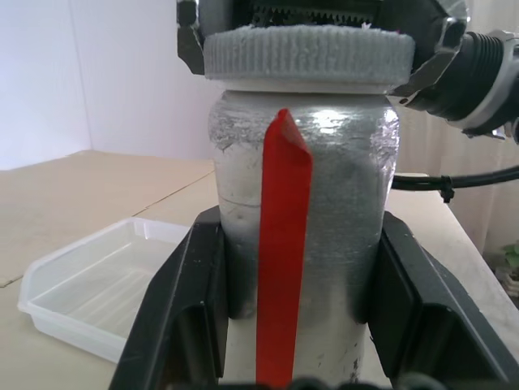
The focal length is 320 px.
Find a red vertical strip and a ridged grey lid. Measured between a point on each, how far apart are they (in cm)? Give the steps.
Red vertical strip: at (287, 158), depth ≈ 5.9 cm
Ridged grey lid: at (305, 53), depth ≈ 5.7 cm
Offset across the image ≈ 1.9 cm
Depth offset = 5.9 - 5.7 = 0.2 cm
Distance = √(offset across the image² + depth offset²) = √(1.9² + 0.2²) = 1.9 cm
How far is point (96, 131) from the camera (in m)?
0.788
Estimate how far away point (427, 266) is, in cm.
6.5
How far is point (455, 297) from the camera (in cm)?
6.1
